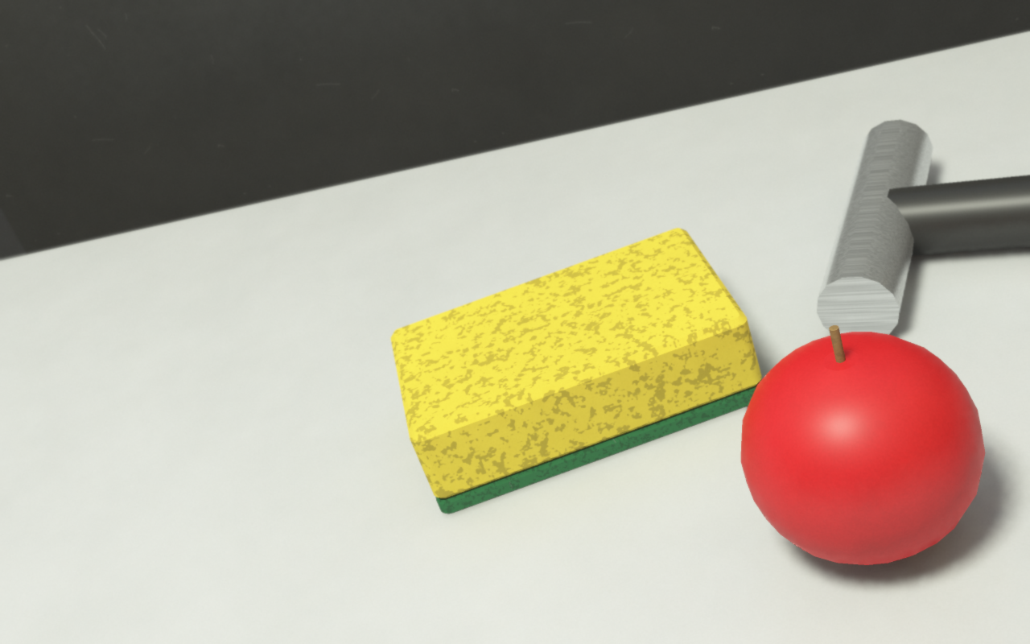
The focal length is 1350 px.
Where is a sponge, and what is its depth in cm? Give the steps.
Pixel: (572, 369)
Edges: (407, 427), (738, 307)
Span in pixels = sqrt((738 - 407)^2 + (427 - 307)^2) = 352 px
Real span: about 11.2 cm
Distance = focal length * real span / span in pixels = 1350 * 11.2 / 352 = 43.0 cm
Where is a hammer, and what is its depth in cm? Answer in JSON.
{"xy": [909, 226], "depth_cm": 46.8}
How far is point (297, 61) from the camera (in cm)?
86.6
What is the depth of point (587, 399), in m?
0.43
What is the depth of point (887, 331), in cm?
44.4
